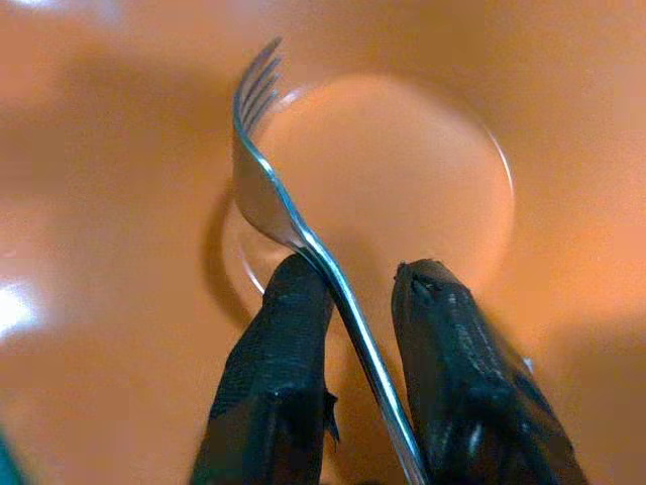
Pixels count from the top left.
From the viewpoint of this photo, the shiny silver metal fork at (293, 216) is 9.3 cm away.
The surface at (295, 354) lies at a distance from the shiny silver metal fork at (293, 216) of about 3.6 cm.
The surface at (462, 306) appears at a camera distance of 7.2 cm.
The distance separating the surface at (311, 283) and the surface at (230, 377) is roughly 2.3 cm.
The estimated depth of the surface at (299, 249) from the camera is 9.6 cm.
